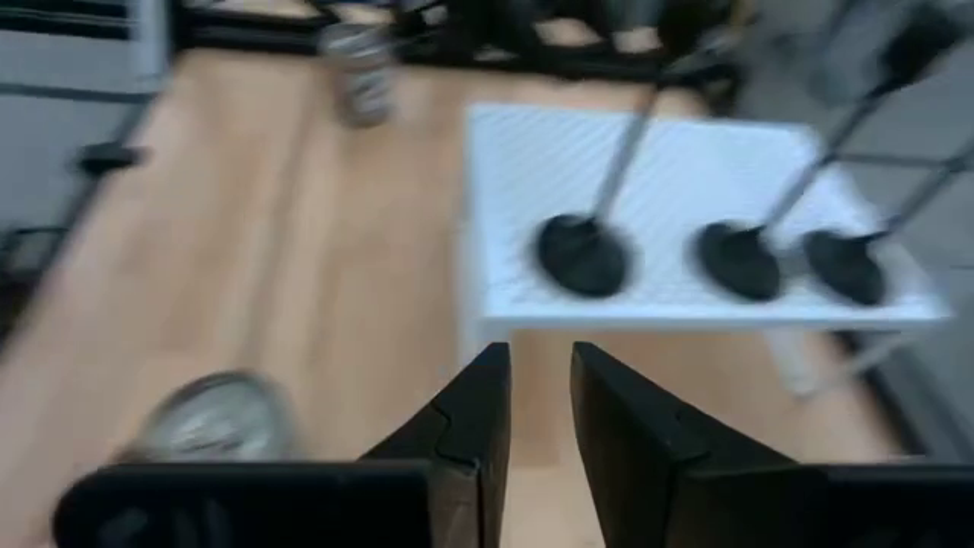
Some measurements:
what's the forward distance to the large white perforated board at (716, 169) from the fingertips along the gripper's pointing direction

31.6 centimetres.

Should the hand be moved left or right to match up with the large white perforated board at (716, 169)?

Right.

